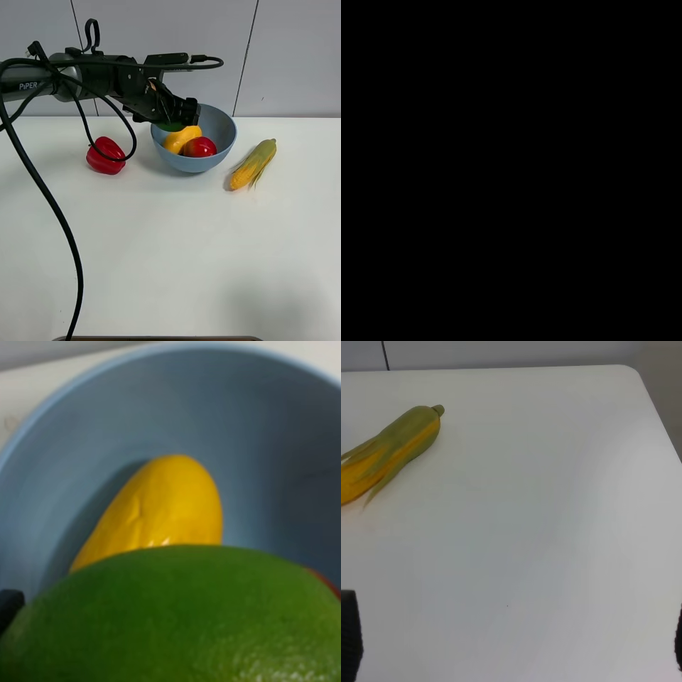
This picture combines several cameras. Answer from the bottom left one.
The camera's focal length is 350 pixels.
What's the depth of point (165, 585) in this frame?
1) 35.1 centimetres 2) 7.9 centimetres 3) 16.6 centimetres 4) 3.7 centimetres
2
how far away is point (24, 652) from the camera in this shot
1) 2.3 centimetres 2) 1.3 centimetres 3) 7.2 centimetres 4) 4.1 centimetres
3
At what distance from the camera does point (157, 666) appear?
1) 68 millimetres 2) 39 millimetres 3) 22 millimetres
1
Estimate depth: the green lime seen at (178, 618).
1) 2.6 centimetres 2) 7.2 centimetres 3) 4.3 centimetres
2
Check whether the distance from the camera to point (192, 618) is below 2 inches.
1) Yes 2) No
2
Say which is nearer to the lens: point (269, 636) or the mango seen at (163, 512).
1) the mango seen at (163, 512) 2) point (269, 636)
2
